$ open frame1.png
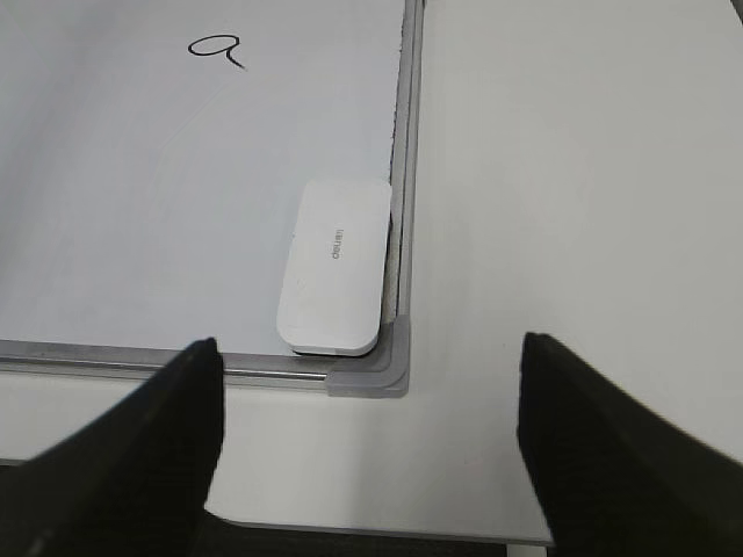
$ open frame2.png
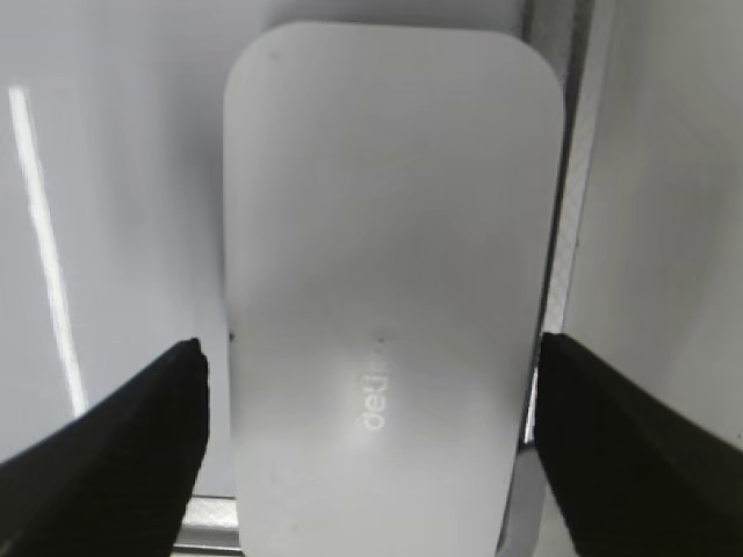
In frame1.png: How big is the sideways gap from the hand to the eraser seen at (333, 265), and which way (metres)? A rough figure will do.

left by 0.02 meters

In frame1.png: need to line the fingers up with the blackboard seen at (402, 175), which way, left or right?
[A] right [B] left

A

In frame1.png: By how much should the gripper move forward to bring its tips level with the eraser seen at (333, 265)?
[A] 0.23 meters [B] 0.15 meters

A

